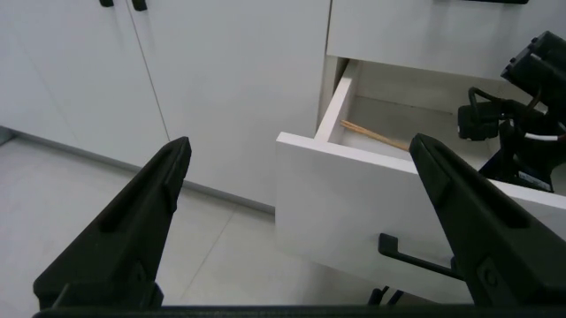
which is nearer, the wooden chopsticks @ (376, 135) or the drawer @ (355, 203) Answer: drawer
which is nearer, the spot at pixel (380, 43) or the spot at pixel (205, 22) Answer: spot at pixel (380, 43)
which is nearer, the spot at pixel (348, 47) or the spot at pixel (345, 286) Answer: spot at pixel (348, 47)
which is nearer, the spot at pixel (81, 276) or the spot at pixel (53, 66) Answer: spot at pixel (81, 276)
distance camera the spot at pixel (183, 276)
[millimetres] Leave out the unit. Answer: 698
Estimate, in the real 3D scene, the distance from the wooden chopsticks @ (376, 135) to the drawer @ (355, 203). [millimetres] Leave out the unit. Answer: 279
